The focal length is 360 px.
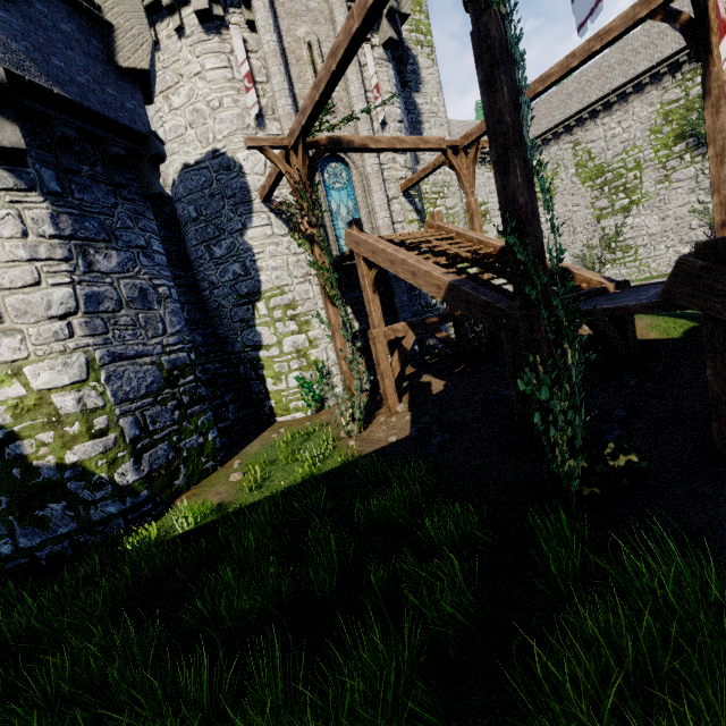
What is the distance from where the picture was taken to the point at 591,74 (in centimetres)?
2653

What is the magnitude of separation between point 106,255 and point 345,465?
6.82m

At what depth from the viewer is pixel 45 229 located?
6.73 meters

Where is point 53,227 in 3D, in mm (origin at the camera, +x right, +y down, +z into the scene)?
(-5815, -2550, 6828)

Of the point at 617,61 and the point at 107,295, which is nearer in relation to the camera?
the point at 107,295

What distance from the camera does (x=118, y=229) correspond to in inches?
319

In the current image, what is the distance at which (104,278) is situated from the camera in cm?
761

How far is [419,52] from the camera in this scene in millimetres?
19172

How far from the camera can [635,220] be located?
26938 mm

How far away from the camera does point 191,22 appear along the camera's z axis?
1150 centimetres

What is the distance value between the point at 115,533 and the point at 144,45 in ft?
34.6

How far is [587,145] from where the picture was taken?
2842 cm

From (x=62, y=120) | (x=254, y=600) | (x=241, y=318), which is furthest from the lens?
(x=241, y=318)

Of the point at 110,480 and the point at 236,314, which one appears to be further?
the point at 236,314

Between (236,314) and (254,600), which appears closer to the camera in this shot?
(254,600)

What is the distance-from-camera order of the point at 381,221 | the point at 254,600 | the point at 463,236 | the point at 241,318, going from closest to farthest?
the point at 254,600, the point at 463,236, the point at 241,318, the point at 381,221

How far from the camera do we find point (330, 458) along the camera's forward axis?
28.3 ft

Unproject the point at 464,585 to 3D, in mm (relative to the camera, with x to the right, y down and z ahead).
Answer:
(1041, 2286, 3723)

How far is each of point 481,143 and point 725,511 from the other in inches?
480

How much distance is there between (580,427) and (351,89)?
47.1 ft

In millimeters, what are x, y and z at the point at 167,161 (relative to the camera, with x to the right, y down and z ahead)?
(-6928, -7129, 12852)

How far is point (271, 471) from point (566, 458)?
21.6 ft

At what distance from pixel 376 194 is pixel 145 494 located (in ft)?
39.8
